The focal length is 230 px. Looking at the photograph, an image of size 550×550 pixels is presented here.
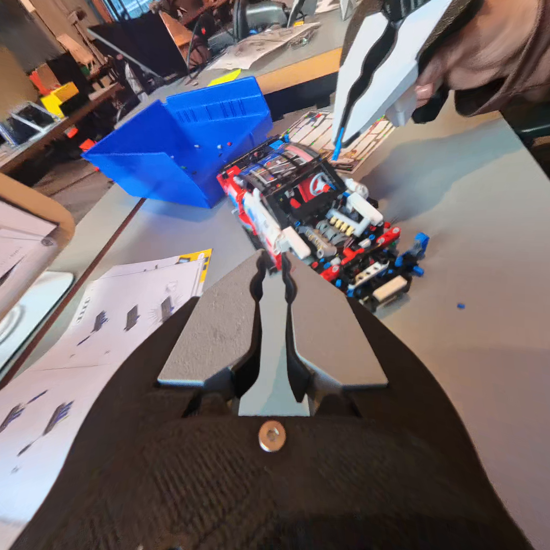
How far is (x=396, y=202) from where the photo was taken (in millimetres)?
260

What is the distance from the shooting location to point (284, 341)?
0.681ft

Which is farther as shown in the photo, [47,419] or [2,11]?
[2,11]

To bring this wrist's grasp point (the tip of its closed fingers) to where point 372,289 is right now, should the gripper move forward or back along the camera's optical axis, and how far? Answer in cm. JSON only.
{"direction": "forward", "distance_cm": 3.8}

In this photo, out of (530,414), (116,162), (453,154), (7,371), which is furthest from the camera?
(116,162)

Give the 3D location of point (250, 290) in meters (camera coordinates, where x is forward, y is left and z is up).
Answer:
(0.099, 0.010, -0.007)

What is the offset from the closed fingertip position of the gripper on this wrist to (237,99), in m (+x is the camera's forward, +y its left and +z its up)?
(0.257, 0.067, 0.297)

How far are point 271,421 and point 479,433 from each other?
160 millimetres

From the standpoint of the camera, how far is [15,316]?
0.36 meters

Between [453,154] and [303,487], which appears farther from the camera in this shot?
[453,154]

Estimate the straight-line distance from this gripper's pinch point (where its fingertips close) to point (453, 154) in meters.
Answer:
0.28

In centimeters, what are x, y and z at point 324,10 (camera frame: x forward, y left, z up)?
(57.4, -12.4, 65.8)

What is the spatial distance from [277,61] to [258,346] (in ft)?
1.90

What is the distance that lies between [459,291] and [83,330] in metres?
0.41

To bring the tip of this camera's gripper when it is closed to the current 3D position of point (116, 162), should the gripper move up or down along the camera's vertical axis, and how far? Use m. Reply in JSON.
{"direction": "up", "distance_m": 0.173}

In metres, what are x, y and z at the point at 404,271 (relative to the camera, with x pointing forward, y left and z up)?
(0.199, -0.111, 0.003)

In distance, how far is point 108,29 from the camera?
2.006 ft

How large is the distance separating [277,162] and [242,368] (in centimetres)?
23.7

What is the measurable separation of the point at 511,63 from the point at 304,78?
1.055 ft

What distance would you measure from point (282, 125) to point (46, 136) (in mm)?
1585

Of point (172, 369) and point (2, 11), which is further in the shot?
point (2, 11)

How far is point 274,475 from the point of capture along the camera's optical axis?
0.145 ft

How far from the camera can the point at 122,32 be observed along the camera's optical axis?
0.63 meters

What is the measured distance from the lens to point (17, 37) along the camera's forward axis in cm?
430.2

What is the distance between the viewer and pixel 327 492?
0.04m

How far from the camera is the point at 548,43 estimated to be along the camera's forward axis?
7.79 inches

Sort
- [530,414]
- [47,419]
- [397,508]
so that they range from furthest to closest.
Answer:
[47,419] > [530,414] > [397,508]
